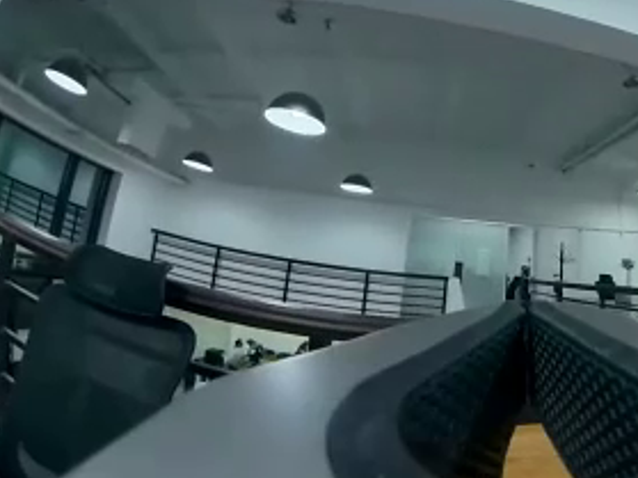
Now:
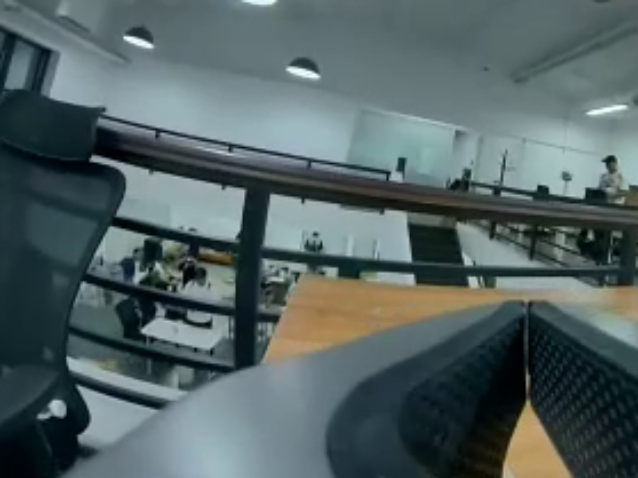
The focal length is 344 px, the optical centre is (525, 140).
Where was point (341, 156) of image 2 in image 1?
[399, 265]
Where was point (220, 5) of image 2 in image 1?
[273, 132]
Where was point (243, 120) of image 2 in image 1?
[301, 235]
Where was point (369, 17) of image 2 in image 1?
[414, 130]
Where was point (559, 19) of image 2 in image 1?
[594, 107]
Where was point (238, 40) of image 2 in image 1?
[292, 161]
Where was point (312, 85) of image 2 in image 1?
[366, 199]
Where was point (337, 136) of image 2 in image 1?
[393, 245]
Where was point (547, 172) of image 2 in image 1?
[608, 260]
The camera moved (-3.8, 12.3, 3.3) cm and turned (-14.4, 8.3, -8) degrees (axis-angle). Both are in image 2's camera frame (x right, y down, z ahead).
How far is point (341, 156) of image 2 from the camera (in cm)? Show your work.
Same point in image 1: (399, 265)
Lens distortion: too large to triangulate
Depth ≈ 617.9 cm
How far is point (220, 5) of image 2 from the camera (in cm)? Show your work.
Same point in image 1: (273, 132)
Lens distortion: too large to triangulate
Depth ≈ 467.9 cm
